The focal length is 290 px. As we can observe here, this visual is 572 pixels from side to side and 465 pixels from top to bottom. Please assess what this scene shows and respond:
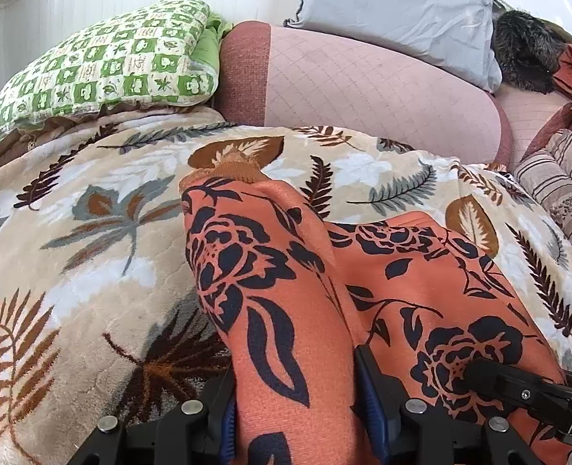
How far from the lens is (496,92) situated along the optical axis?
71.4cm

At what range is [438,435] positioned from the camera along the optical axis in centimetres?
5.4

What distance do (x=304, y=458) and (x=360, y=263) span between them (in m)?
0.136

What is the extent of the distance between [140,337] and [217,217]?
114 millimetres

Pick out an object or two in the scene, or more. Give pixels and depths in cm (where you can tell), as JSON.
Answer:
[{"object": "grey pillow", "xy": [395, 8]}, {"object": "pink quilted bolster", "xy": [372, 82], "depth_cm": 52.9}, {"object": "green checked pillow", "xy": [114, 64], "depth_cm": 35.8}, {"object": "leaf-patterned blanket", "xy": [68, 256], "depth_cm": 21.6}]

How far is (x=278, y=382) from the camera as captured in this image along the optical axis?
0.253 ft

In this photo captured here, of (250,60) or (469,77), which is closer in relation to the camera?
(250,60)

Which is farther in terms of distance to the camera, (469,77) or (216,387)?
(469,77)

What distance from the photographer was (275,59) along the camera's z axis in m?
0.493

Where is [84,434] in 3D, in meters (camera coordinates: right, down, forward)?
(-0.128, 0.115, 0.110)

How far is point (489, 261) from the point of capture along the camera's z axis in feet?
0.572

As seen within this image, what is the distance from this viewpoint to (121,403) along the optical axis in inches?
5.36

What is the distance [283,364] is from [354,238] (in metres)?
0.140

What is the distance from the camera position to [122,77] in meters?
0.367

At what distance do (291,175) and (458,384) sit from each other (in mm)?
309

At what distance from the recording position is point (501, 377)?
100 mm

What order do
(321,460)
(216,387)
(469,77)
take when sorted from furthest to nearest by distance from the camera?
(469,77) → (216,387) → (321,460)

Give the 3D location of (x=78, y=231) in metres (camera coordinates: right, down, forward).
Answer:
(-0.214, -0.010, 0.242)
